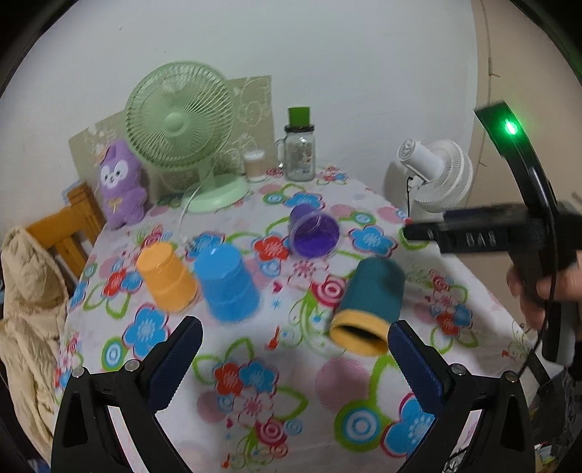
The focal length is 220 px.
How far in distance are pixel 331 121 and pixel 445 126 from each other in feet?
2.145

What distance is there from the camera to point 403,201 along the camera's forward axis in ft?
3.088

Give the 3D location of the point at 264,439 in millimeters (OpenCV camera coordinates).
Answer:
(-27, 171, 154)

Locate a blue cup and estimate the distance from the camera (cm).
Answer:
[227, 282], 21.4 cm

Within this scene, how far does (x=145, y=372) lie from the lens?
0.061 metres

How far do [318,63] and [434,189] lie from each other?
0.550 meters

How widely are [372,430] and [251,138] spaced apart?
0.658m

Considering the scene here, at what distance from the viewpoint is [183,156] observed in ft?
1.135

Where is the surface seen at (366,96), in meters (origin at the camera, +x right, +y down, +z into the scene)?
(0.242, -0.519, 0.575)

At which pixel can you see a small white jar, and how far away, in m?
(256, 166), 0.534 m

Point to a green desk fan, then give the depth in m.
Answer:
(186, 135), 0.312 m

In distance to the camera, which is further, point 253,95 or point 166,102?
point 253,95

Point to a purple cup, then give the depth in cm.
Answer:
(315, 233), 35.1 cm

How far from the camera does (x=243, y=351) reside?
22.7cm

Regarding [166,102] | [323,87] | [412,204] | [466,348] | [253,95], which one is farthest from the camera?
[412,204]

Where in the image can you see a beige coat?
(33, 277)

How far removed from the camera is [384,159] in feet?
2.484

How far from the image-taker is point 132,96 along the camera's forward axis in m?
0.235

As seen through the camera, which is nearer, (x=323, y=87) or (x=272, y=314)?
(x=272, y=314)

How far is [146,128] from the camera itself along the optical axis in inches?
11.11

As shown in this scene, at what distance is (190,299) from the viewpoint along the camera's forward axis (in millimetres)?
267

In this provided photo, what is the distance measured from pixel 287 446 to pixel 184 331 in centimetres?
15.7

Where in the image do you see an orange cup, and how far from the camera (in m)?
(166, 277), 0.232 m
